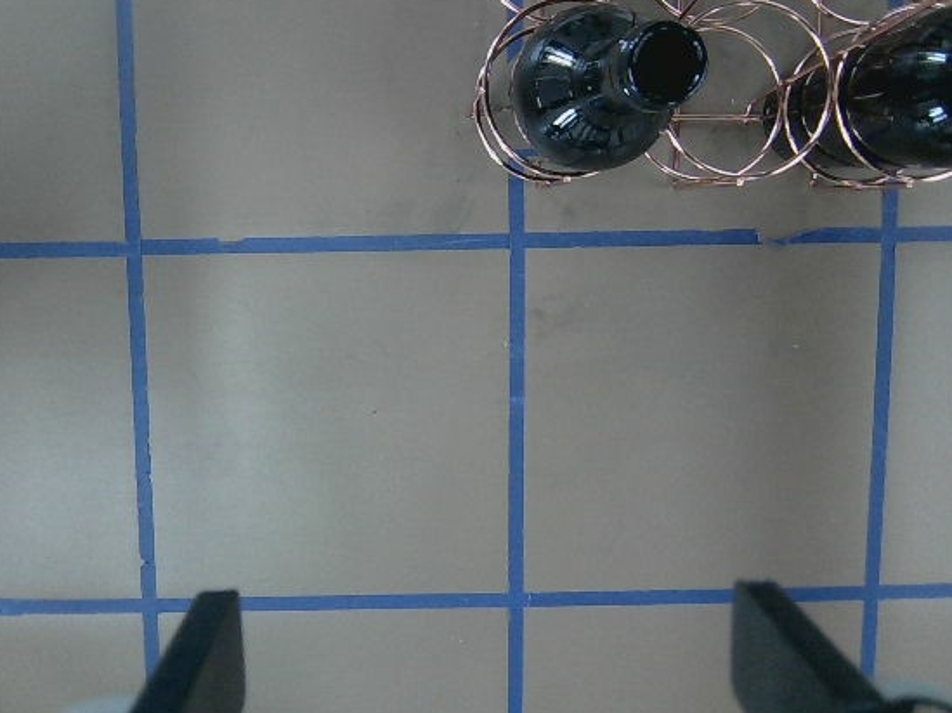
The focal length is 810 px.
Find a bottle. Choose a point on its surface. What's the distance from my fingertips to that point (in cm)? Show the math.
Where the fingertips would meet: pixel (480, 597), depth ≈ 16.0 cm
Bottle: pixel (616, 59), depth ≈ 26.3 cm
Forward = object depth − fingertip depth = 26.3 − 16.0 = 10.3 cm
Right of the fingertips ≈ 5.2 cm
Down from the fingertips ≈ -13.8 cm
Straight-line distance = √(forward² + right² + down²) = √(10.3² + 5.2² + (-13.8)²) = 18.0 cm
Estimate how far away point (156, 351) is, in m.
0.522
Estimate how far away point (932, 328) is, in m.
0.520
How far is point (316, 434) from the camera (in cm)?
52.7
